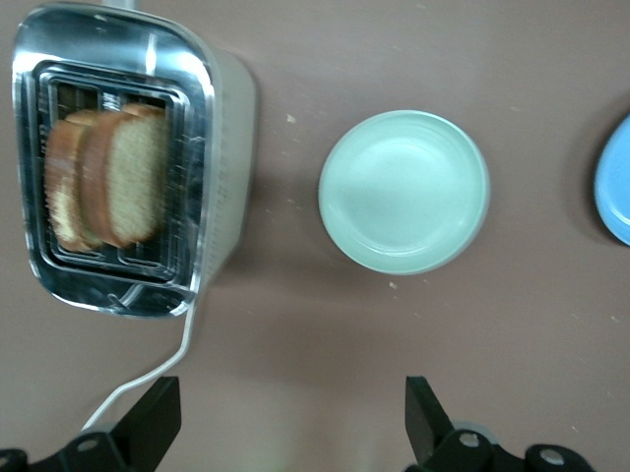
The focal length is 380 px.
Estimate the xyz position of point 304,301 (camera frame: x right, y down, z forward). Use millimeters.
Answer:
(-19, 86, 533)

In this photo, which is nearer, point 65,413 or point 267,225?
point 267,225

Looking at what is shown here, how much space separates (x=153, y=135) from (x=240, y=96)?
0.100m

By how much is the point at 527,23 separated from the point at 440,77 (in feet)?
0.348

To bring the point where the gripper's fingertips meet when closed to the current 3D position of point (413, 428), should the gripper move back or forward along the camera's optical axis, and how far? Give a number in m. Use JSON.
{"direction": "back", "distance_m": 0.026}

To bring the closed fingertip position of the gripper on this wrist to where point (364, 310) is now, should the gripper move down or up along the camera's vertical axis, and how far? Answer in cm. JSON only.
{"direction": "down", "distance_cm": 3.6}

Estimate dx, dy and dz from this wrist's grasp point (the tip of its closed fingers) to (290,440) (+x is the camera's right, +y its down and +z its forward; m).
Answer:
(-0.034, 0.261, 0.448)

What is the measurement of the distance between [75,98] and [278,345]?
396mm

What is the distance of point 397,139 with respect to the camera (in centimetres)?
45.4

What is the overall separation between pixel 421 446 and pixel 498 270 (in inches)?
17.25

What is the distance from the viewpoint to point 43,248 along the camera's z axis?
317 millimetres

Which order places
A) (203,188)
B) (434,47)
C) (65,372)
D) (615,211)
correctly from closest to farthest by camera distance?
(203,188) → (434,47) → (615,211) → (65,372)

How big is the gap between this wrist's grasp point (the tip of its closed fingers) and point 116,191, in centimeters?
19.9

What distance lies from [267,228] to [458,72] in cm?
29.7

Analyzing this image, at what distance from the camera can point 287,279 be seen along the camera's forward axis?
1.719 feet

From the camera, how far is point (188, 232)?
316mm

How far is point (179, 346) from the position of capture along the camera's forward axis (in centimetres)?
56.3

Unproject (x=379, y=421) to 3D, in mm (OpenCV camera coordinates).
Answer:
(96, 284, 594)

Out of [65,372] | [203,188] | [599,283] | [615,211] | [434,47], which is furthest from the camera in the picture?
[65,372]

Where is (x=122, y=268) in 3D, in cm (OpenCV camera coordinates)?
(-16.9, 2.5, 32.7)

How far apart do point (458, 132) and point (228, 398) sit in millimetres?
501

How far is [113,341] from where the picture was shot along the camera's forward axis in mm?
565

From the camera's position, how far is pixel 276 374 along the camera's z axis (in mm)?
572

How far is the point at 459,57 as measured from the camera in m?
0.432

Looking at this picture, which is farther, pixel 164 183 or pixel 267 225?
pixel 267 225

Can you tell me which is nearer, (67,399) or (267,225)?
(267,225)

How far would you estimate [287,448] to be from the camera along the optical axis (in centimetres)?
61.7
